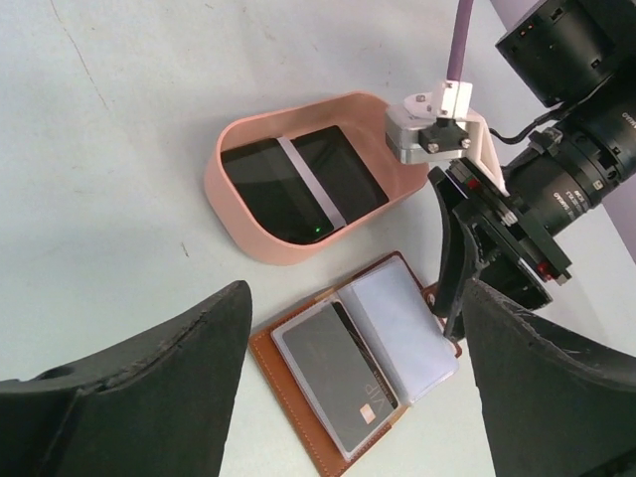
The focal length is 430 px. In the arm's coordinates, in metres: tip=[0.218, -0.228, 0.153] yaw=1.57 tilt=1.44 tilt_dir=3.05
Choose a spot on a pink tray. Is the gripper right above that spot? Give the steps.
Pink tray: at (237, 213)
Where the gripper would land: (225, 373)
Gap right in the image ≈ -0.018 m, after correcting for the viewing angle (in raw pixels, the point is right of the landing spot)
Gap up in the image ≈ 0.090 m
Image right, in the arm's axes = (cos(yaw), sin(yaw)) = (cos(1.57), sin(1.57)) = (0.001, 1.000)
Image up, in the arm's axes = (-sin(yaw), cos(yaw)) = (-1.000, 0.001)
Move = gap right * image right + gap up * image up = -0.018 * (0.001, 1.000) + 0.090 * (-1.000, 0.001) = (-0.090, -0.018) m
Target = tip + move = (0.218, -0.228) + (-0.090, -0.018) = (0.128, -0.246) m
Length of the move = sqrt((-0.090)^2 + (-0.018)^2) = 0.092 m
Lined up (within 0.02 m)? 0.092 >= 0.02, so no
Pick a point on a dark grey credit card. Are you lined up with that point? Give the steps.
Dark grey credit card: at (335, 373)
Where the gripper would land: (225, 373)
Gap right in the image ≈ 0.069 m
Gap up in the image ≈ 0.006 m
Image right, in the arm's axes = (cos(yaw), sin(yaw)) = (cos(1.57), sin(1.57)) = (0.001, 1.000)
Image up, in the arm's axes = (-sin(yaw), cos(yaw)) = (-1.000, 0.001)
Move = gap right * image right + gap up * image up = 0.069 * (0.001, 1.000) + 0.006 * (-1.000, 0.001) = (-0.006, 0.069) m
Target = tip + move = (0.218, -0.228) + (-0.006, 0.069) = (0.212, -0.159) m
Length of the move = sqrt((-0.006)^2 + 0.069^2) = 0.069 m
Lined up (within 0.02 m)? 0.069 >= 0.02, so no
